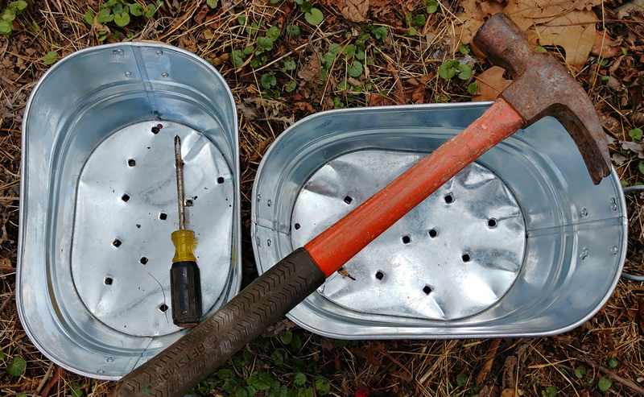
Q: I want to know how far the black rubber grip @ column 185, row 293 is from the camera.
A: Approx. 0.383 meters
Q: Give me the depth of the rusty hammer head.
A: Approx. 0.354 meters
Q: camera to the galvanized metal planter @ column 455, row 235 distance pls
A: Approx. 0.445 meters
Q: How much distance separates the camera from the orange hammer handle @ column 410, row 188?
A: Approx. 0.353 meters
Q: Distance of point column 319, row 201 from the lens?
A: Approx. 0.445 meters
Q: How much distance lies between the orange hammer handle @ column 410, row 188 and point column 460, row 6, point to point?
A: Approx. 0.197 meters
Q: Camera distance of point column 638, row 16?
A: Approx. 0.461 meters
